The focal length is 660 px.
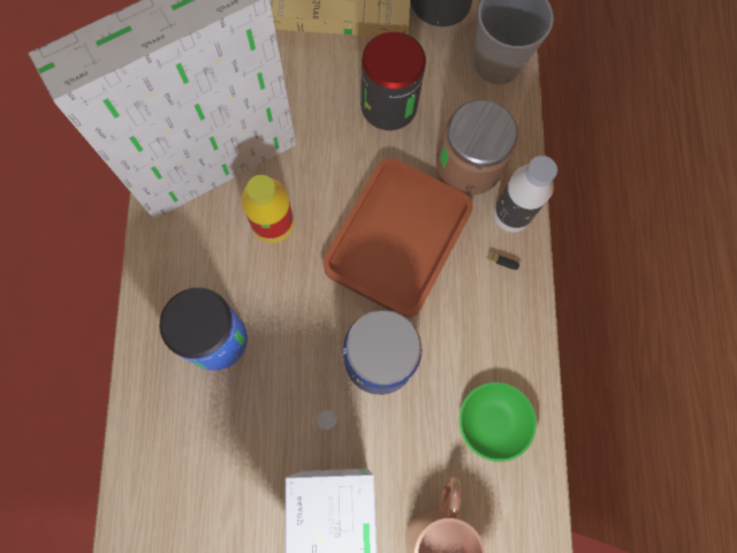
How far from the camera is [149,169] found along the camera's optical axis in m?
0.704

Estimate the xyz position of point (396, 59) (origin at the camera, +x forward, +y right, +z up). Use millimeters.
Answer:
(750, 32, 248)

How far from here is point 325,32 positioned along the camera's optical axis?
0.883 metres

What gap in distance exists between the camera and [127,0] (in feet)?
5.890

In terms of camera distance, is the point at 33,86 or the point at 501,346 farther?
the point at 33,86

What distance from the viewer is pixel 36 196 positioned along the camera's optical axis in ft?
5.395

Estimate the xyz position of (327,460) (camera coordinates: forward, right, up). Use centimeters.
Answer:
(74.2, -4.6, -20.7)

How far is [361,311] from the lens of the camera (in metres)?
0.786

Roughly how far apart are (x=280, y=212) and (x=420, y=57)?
24.0cm

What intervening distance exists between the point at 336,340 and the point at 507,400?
0.685 feet

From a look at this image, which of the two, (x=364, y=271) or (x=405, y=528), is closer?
(x=405, y=528)

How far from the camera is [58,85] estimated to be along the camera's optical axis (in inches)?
21.21

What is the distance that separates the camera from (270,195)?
2.309 ft

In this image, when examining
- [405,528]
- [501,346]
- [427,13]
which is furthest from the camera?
[427,13]

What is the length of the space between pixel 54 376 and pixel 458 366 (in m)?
1.138

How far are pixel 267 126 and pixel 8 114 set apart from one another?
1269 millimetres

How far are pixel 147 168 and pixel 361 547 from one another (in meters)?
0.439

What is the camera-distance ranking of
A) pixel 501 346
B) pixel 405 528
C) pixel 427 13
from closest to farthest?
pixel 405 528
pixel 501 346
pixel 427 13

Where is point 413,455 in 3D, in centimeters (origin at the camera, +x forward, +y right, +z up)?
(74.5, 5.2, -20.3)

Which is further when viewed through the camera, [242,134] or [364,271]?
[364,271]

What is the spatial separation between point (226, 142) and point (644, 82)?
0.749 m

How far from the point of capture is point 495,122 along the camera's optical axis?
750 mm

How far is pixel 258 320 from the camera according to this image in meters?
0.781
